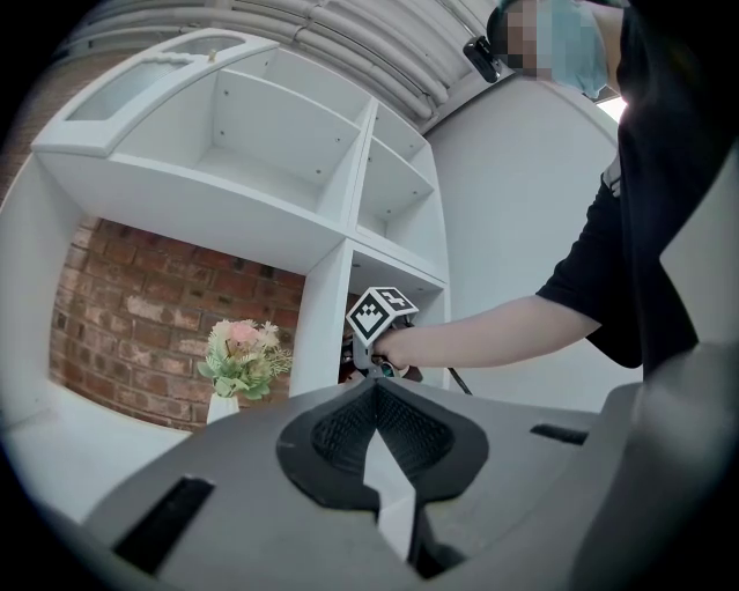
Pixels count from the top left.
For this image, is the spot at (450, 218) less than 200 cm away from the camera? Yes
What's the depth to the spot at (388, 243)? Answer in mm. 313 mm
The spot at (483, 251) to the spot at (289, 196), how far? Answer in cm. 78.2 cm
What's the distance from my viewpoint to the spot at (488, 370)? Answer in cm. 55.8 cm
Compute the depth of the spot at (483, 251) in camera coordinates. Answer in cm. 67.5 cm
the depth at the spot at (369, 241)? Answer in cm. 28.9 cm
